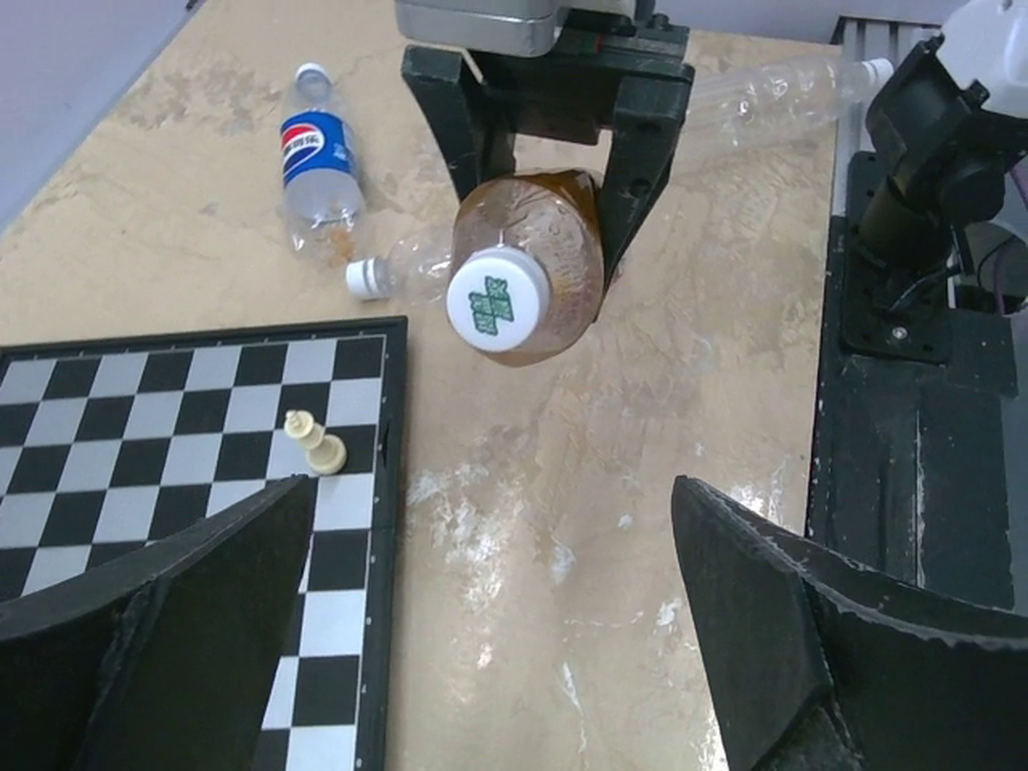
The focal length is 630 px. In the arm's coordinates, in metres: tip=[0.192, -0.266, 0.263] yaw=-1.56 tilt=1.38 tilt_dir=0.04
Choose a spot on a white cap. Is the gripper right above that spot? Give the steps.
White cap: pixel (498, 296)
Going straight down, the gripper lands at: (551, 652)
Gap right in the image ≈ 0.000 m
Gap up in the image ≈ 0.064 m
Image right, in the arm's axes = (cos(yaw), sin(yaw)) = (cos(-1.56), sin(-1.56)) = (0.011, -1.000)
Image up, in the arm's axes = (-sin(yaw), cos(yaw)) = (1.000, 0.011)
Move = gap right × image right + gap up × image up = 0.000 × (0.011, -1.000) + 0.064 × (1.000, 0.011) = (0.064, 0.001) m
Target = tip + move = (0.192, -0.266) + (0.064, 0.001) = (0.256, -0.265) m
Length of the move = √(0.064² + 0.001²) = 0.064 m
Lined up (within 0.02 m)? 0.064 ≥ 0.02, so no
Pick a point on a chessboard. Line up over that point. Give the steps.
Chessboard: pixel (134, 437)
Going straight down, the gripper lands at: (551, 652)
Gap right in the image ≈ -0.280 m
Gap up in the image ≈ 0.134 m
Image right, in the arm's axes = (cos(yaw), sin(yaw)) = (cos(-1.56), sin(-1.56)) = (0.011, -1.000)
Image up, in the arm's axes = (-sin(yaw), cos(yaw)) = (1.000, 0.011)
Move = gap right × image right + gap up × image up = -0.280 × (0.011, -1.000) + 0.134 × (1.000, 0.011) = (0.131, 0.281) m
Target = tip + move = (0.192, -0.266) + (0.131, 0.281) = (0.323, 0.015) m
Length of the move = √(0.131² + 0.281²) = 0.310 m
Lined up before moving (within 0.02 m)? 0.310 ≥ 0.02, so no
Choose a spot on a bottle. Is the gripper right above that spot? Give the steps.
Bottle: pixel (323, 204)
Going straight down, the gripper lands at: (551, 652)
Gap right in the image ≈ -0.170 m
Gap up in the image ≈ 0.324 m
Image right, in the arm's axes = (cos(yaw), sin(yaw)) = (cos(-1.56), sin(-1.56)) = (0.011, -1.000)
Image up, in the arm's axes = (-sin(yaw), cos(yaw)) = (1.000, 0.011)
Move = gap right × image right + gap up × image up = -0.170 × (0.011, -1.000) + 0.324 × (1.000, 0.011) = (0.322, 0.174) m
Target = tip + move = (0.192, -0.266) + (0.322, 0.174) = (0.514, -0.092) m
Length of the move = √(0.322² + 0.174²) = 0.366 m
Lined up (within 0.02 m)? 0.366 ≥ 0.02, so no
